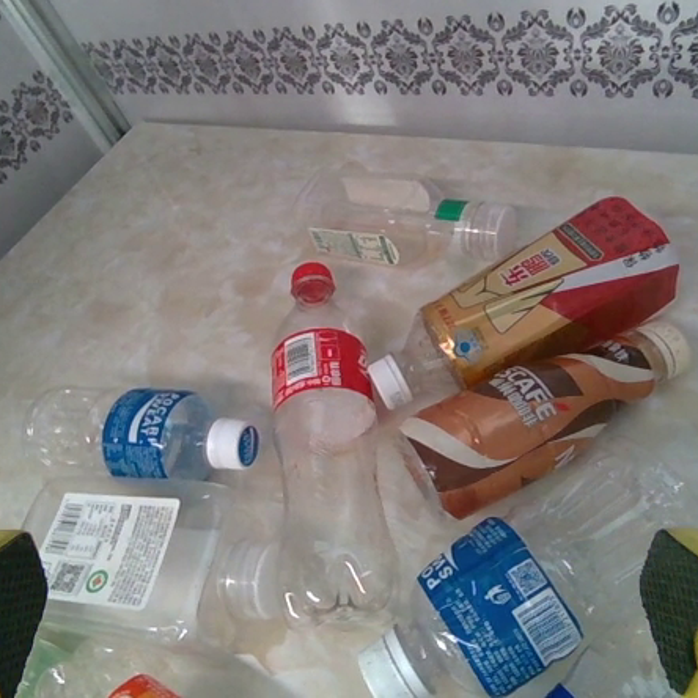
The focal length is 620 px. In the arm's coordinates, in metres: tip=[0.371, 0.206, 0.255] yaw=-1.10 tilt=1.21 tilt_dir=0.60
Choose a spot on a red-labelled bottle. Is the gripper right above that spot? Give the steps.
Red-labelled bottle: at (323, 417)
Going straight down, the gripper lands: below the image
Error right in the image ≈ -0.074 m
Error up in the image ≈ 0.160 m
Image right, in the arm's axes = (cos(yaw), sin(yaw)) = (cos(-1.10), sin(-1.10)) = (0.454, -0.891)
Image up, in the arm's axes = (-sin(yaw), cos(yaw)) = (0.891, 0.454)
Move = error right × image right + error up × image up = -0.074 × (0.454, -0.891) + 0.160 × (0.891, 0.454) = (0.109, 0.139) m
Goal = tip + move = (0.371, 0.206) + (0.109, 0.139) = (0.480, 0.345) m
Distance to move = √(0.109² + 0.139²) = 0.177 m
Lined up (within 0.02 m)? 0.177 ≥ 0.02, so no
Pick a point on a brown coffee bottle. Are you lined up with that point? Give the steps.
Brown coffee bottle: at (530, 417)
Going straight down, the gripper lands: below the image
Error right in the image ≈ 0.035 m
Error up in the image ≈ 0.136 m
Image right, in the arm's axes = (cos(yaw), sin(yaw)) = (cos(-1.10), sin(-1.10)) = (0.454, -0.891)
Image up, in the arm's axes = (-sin(yaw), cos(yaw)) = (0.891, 0.454)
Move = error right × image right + error up × image up = 0.035 × (0.454, -0.891) + 0.136 × (0.891, 0.454) = (0.137, 0.031) m
Goal = tip + move = (0.371, 0.206) + (0.137, 0.031) = (0.508, 0.237) m
Distance to move = √(0.137² + 0.031²) = 0.140 m
Lined up (within 0.02 m)? 0.140 ≥ 0.02, so no
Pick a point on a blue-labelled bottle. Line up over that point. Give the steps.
Blue-labelled bottle: at (506, 588)
Going straight down, the gripper lands: below the image
Error right in the image ≈ 0.011 m
Error up in the image ≈ 0.054 m
Image right, in the arm's axes = (cos(yaw), sin(yaw)) = (cos(-1.10), sin(-1.10)) = (0.454, -0.891)
Image up, in the arm's axes = (-sin(yaw), cos(yaw)) = (0.891, 0.454)
Move = error right × image right + error up × image up = 0.011 × (0.454, -0.891) + 0.054 × (0.891, 0.454) = (0.053, 0.015) m
Goal = tip + move = (0.371, 0.206) + (0.053, 0.015) = (0.424, 0.221) m
Distance to move = √(0.053² + 0.015²) = 0.055 m
Lined up before the move (within 0.02 m)? 0.055 ≥ 0.02, so no
